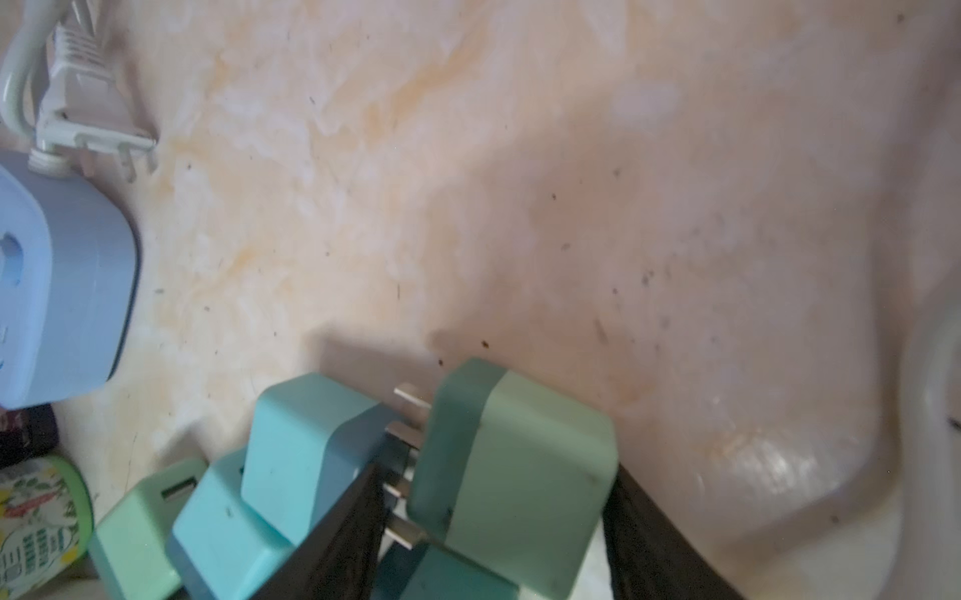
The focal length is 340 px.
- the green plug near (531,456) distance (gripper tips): 2.4cm.
